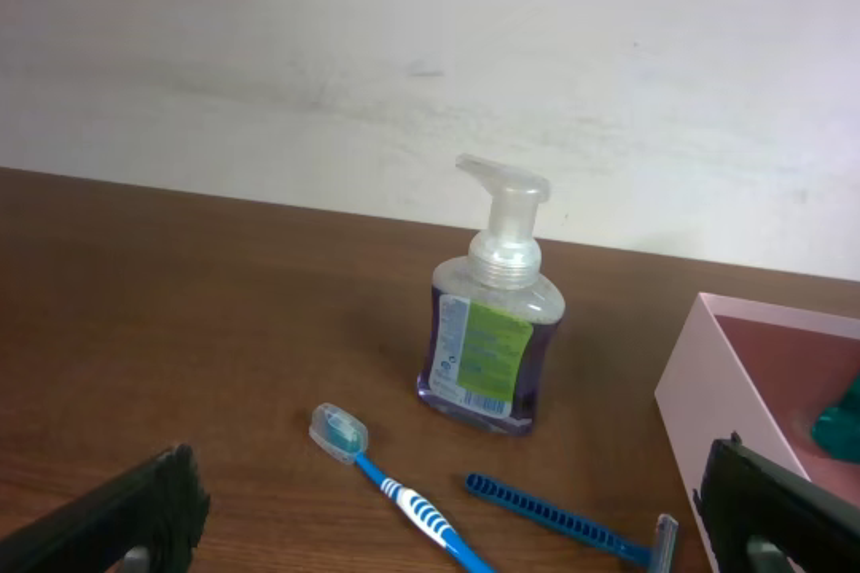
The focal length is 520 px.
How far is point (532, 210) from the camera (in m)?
0.287
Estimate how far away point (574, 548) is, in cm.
27.4
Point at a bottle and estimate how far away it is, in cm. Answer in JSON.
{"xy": [499, 304], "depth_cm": 29.1}
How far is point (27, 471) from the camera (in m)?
0.270
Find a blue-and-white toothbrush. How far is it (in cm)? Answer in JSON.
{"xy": [340, 436], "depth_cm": 29.9}
